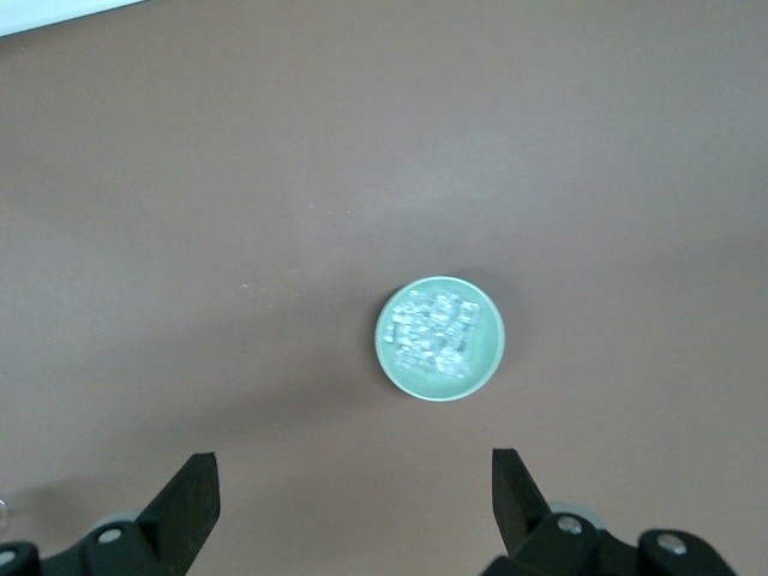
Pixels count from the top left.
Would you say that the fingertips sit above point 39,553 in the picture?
Yes.

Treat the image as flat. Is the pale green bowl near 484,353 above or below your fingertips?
The pale green bowl near 484,353 appears above the fingertips in the image.

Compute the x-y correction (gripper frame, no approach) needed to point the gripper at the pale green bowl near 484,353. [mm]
Shift 122 mm right and 52 mm down.

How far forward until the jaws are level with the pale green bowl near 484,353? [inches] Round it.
It's 14 in.

